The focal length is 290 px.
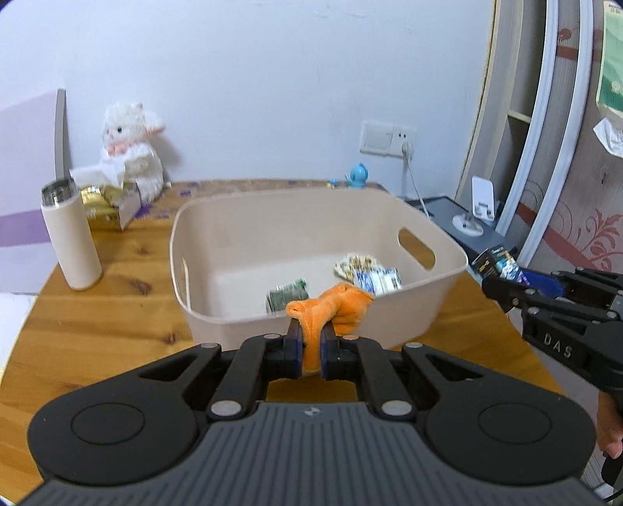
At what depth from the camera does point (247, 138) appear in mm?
656

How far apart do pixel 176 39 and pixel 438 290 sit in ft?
2.276

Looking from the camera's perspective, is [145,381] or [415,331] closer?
[145,381]

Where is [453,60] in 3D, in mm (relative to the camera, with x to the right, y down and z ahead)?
(409, -550, 626)

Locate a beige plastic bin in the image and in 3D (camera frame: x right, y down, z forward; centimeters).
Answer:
[218,217], at (-11.4, -4.2, 34.4)

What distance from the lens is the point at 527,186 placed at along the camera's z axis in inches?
26.05

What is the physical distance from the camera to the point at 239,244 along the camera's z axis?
37.6 centimetres

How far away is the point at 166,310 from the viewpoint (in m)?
0.329

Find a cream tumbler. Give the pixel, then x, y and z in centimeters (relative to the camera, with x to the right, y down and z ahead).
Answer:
(72,241), at (-31.5, -1.3, 28.6)

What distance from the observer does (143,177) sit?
526 millimetres

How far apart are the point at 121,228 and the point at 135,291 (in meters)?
0.183

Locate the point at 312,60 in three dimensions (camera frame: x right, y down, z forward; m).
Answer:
(0.004, -0.451, 0.575)

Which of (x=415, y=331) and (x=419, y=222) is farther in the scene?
(x=419, y=222)

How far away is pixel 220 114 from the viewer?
0.603m

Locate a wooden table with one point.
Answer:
(97, 311)

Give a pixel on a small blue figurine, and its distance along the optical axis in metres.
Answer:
(358, 175), 0.698 metres

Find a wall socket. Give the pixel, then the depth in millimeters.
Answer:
[387,138], 735 millimeters

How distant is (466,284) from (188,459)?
0.497 m

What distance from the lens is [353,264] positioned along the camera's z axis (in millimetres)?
418

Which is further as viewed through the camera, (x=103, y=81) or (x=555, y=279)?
(x=103, y=81)

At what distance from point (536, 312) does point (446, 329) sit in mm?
250

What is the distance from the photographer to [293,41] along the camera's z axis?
537mm

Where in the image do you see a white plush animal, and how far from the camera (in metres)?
(130, 152), 0.480 metres
